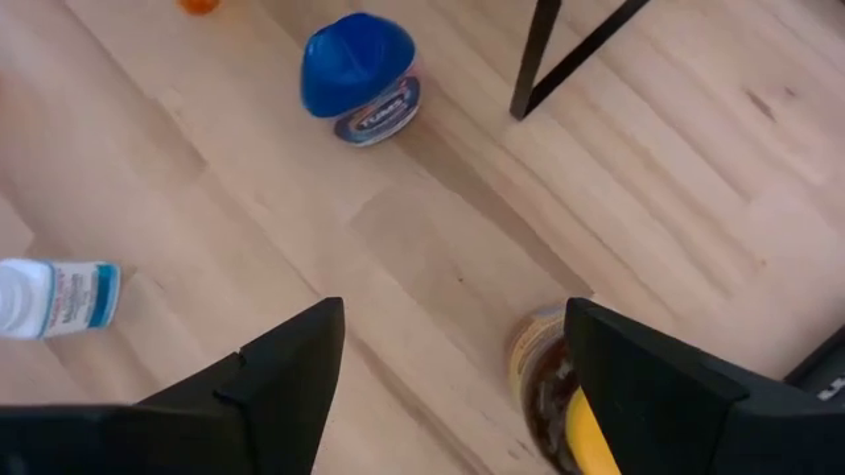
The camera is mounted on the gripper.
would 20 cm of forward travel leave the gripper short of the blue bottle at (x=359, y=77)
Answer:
nope
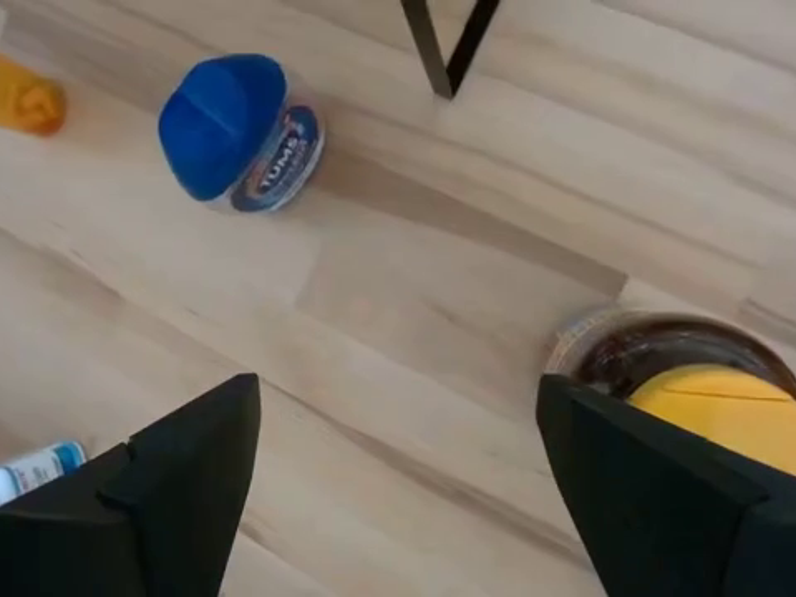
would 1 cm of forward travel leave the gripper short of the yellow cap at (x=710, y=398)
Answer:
yep
